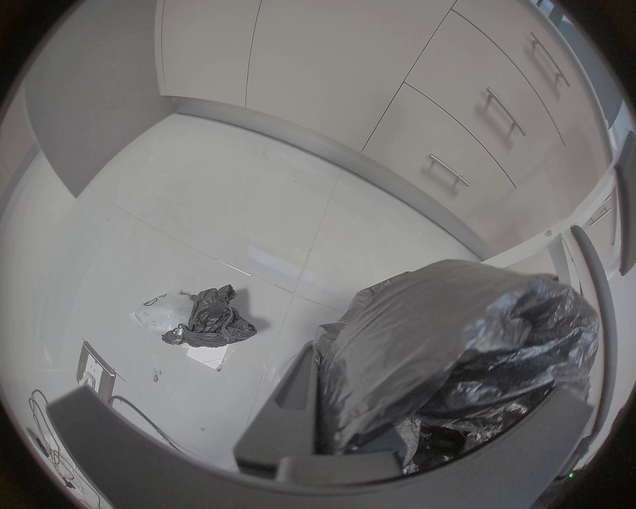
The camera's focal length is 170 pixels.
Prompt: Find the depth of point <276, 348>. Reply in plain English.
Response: Somewhere near 28.9 cm.

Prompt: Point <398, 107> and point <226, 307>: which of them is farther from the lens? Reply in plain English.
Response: Point <398, 107> is farther.

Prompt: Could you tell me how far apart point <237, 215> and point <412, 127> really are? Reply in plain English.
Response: About 48.3 cm.

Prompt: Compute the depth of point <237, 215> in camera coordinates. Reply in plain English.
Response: Somewhere near 37.3 cm.

